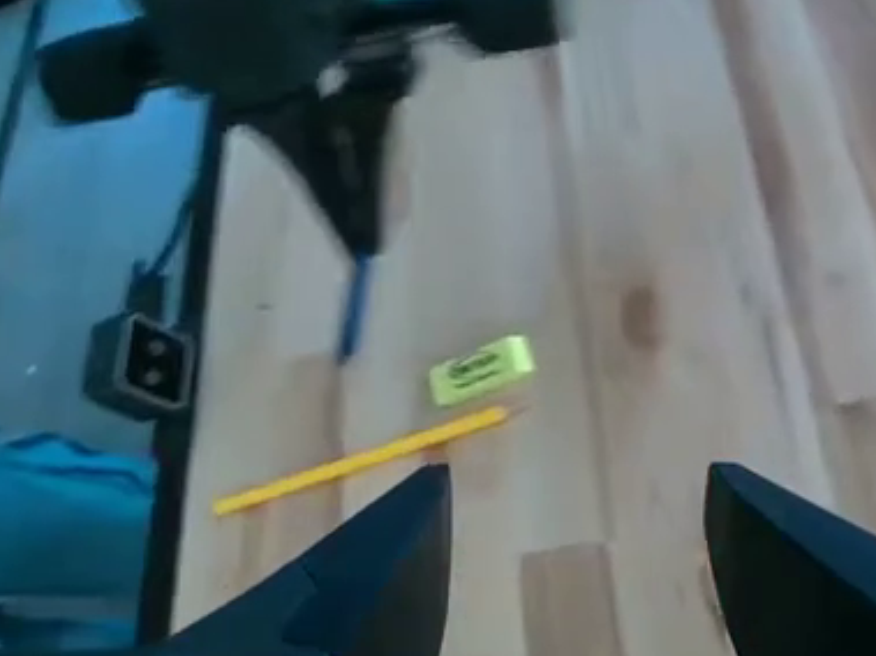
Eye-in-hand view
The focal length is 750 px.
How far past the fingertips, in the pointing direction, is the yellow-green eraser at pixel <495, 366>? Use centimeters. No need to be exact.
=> 24
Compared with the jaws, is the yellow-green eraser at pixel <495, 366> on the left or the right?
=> left
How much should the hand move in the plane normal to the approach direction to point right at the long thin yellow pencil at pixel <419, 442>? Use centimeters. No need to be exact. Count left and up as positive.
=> 6, -10
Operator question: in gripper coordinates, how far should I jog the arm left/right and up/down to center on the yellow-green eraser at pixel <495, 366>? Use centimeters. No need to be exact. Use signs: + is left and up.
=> 2, -7
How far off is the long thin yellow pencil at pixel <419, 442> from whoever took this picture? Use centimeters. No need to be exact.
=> 36
